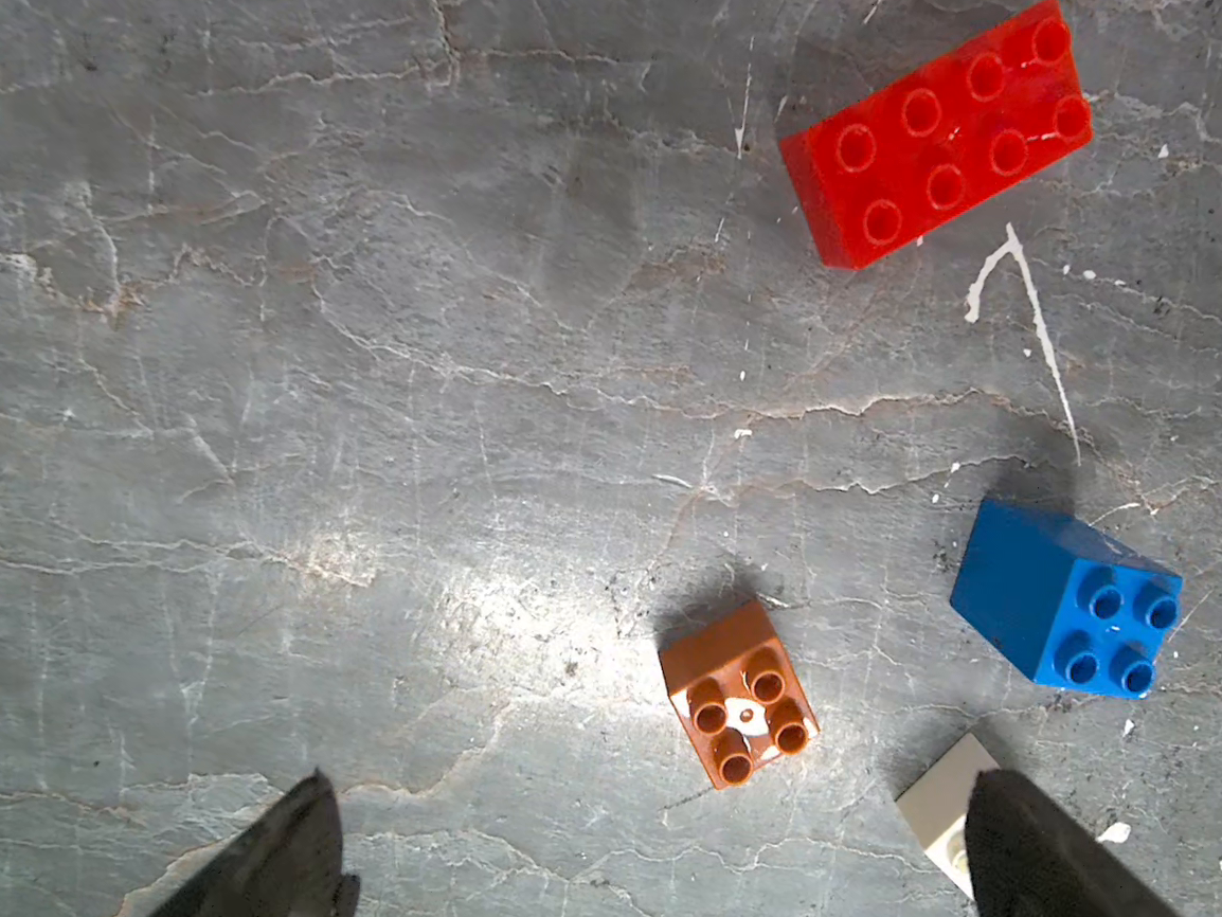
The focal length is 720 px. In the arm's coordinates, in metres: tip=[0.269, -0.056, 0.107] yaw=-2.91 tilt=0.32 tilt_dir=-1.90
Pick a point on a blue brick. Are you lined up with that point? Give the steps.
Blue brick: pixel (1063, 597)
Spot straight below the gripper: (600, 554)
Gap right in the picture ~ 0.105 m
Gap up in the picture ~ -0.002 m
Picture right, in the arm's axes = (cos(yaw), sin(yaw)) = (cos(-2.91), sin(-2.91)) = (-0.973, -0.230)
Picture up, in the arm's axes = (-sin(yaw), cos(yaw)) = (0.230, -0.973)
Move = gap right * picture right + gap up * picture up = 0.105 * (-0.973, -0.230) + (-0.002) * (0.230, -0.973) = (-0.103, -0.022) m
New position = tip + move = (0.269, -0.056) + (-0.103, -0.022) = (0.166, -0.078) m
Distance to move = sqrt((-0.103)**2 + (-0.022)**2) = 0.105 m
Lined up (within 0.02 m)? 0.105 >= 0.02, so no
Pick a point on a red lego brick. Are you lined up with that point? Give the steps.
Red lego brick: pixel (936, 143)
Spot straight below the gripper: (600, 554)
Gap right in the picture ~ 0.076 m
Gap up in the picture ~ 0.094 m
Picture right, in the arm's axes = (cos(yaw), sin(yaw)) = (cos(-2.91), sin(-2.91)) = (-0.973, -0.230)
Picture up, in the arm's axes = (-sin(yaw), cos(yaw)) = (0.230, -0.973)
Move = gap right * picture right + gap up * picture up = 0.076 * (-0.973, -0.230) + 0.094 * (0.230, -0.973) = (-0.052, -0.109) m
New position = tip + move = (0.269, -0.056) + (-0.052, -0.109) = (0.217, -0.165) m
Distance to move = sqrt((-0.052)**2 + (-0.109)**2) = 0.121 m
Lined up (within 0.02 m)? 0.121 >= 0.02, so no
